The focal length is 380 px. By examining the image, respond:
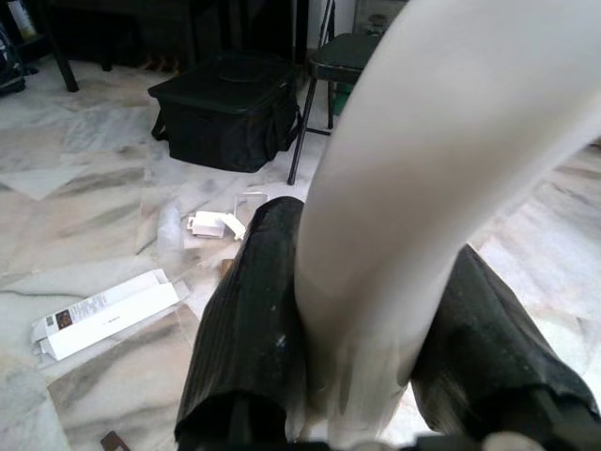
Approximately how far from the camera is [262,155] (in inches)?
49.05

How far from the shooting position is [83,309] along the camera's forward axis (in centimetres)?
81.4

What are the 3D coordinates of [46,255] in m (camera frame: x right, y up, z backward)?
(-0.644, -0.102, -0.952)

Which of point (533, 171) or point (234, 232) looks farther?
point (234, 232)

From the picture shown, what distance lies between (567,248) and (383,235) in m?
1.246

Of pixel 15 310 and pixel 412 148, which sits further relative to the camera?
pixel 15 310

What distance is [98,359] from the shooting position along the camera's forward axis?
2.520ft

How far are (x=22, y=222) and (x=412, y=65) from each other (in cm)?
124.9

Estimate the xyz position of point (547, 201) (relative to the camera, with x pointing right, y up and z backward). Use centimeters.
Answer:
(81.7, 4.5, -120.8)

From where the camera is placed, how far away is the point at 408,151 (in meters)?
0.063

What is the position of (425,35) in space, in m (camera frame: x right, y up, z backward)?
(0.021, 0.030, -0.062)

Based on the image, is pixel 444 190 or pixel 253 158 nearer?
pixel 444 190

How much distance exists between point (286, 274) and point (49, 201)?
50.03 inches

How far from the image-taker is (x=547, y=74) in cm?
5.6

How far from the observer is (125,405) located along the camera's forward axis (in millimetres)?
708

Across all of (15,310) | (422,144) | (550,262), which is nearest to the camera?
(422,144)

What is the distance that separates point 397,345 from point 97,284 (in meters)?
0.982

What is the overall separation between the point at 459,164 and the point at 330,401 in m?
0.048

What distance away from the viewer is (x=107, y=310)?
81.5 cm

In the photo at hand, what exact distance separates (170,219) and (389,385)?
3.469ft

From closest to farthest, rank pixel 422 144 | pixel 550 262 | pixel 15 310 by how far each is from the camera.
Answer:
pixel 422 144
pixel 15 310
pixel 550 262

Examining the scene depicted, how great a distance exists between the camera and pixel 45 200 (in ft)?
3.610

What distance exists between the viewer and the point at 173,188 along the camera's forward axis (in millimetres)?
1165
